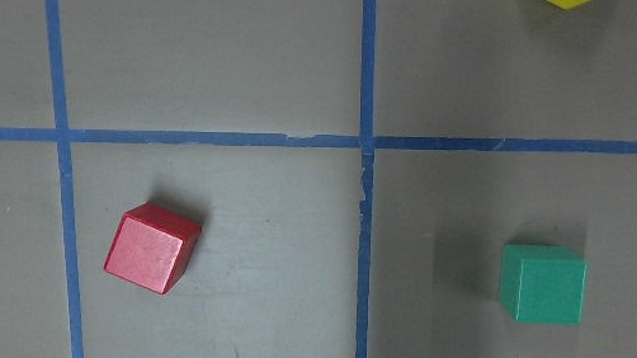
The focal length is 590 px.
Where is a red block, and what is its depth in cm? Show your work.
Position in the image: (155, 239)
Edge pixels: (137, 283), (167, 211)
Size in pixels = sqrt((167 - 137)**2 + (283 - 211)**2) = 78 px
Physical size ~ 6.1 cm
Distance = focal length * physical size / size in pixels = 590 * 6.1 / 78 = 46.1 cm
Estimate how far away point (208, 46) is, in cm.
45.4
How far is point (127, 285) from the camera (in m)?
0.504
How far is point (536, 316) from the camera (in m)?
0.448
